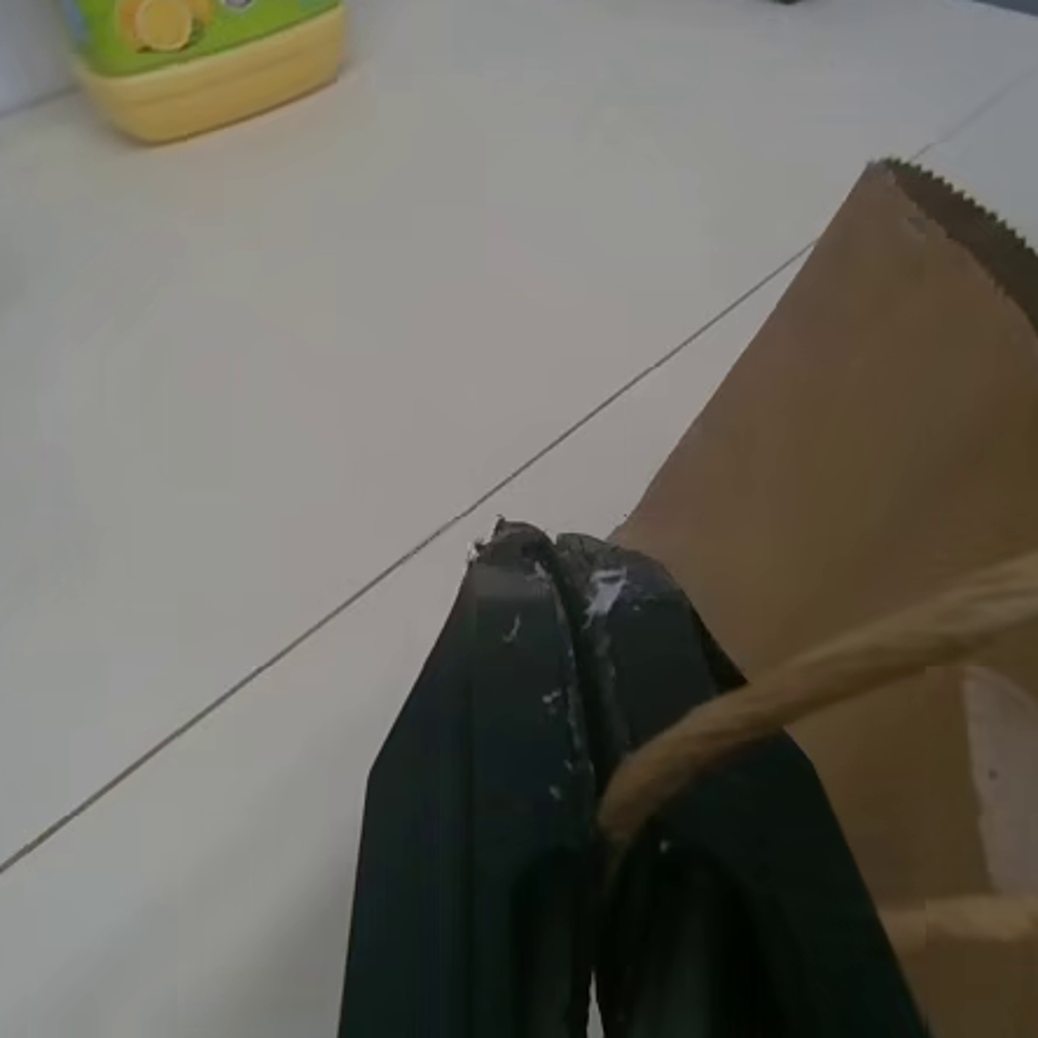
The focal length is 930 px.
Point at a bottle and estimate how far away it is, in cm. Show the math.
Location: (204, 22)
Edge pixels: (71, 30), (342, 30)
Size in pixels = 342 - 71 = 271 px
Real size ≈ 14.7 cm
Depth = focal length * real size / size in pixels = 930 * 14.7 / 271 = 50.4 cm
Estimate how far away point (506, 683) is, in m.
0.07
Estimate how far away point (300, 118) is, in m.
0.53
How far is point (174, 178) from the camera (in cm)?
48.5
